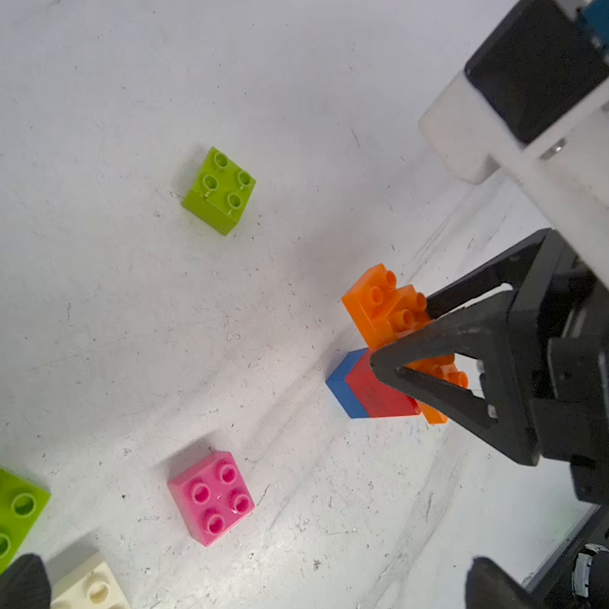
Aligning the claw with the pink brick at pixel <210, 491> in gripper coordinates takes 2.4 cm to the left and 6.0 cm down.
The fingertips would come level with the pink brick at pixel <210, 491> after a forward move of 8.4 cm.
